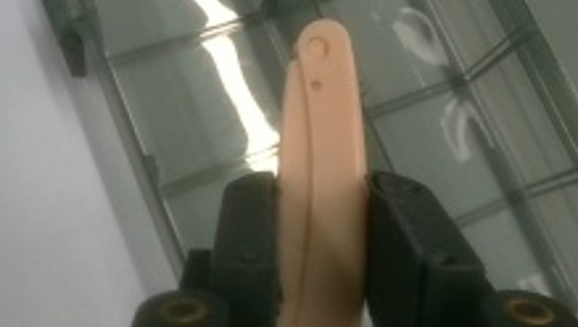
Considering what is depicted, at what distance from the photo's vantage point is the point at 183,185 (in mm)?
188

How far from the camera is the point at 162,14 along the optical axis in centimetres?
20.1

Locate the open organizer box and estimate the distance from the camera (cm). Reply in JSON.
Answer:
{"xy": [555, 101], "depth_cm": 19.0}

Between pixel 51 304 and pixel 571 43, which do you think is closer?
pixel 51 304

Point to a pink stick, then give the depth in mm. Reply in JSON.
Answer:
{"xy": [320, 259], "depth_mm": 85}

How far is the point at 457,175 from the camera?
208 mm

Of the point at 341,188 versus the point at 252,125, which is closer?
the point at 341,188

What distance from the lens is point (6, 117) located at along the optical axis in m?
0.18

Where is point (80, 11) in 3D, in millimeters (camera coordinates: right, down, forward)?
(-58, -42, 158)

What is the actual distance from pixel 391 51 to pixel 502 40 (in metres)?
0.04

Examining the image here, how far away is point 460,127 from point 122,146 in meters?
0.12

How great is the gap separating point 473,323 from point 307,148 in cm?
3.3

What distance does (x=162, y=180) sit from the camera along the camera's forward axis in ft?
0.61

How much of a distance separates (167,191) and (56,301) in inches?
1.90

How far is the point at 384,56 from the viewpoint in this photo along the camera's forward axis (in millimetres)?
215

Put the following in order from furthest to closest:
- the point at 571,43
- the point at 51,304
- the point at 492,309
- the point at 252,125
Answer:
the point at 571,43
the point at 252,125
the point at 51,304
the point at 492,309

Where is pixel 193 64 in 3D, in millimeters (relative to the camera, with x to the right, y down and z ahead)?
(-33, -34, 199)

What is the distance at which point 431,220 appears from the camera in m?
0.08

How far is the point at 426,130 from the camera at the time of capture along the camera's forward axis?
210 millimetres
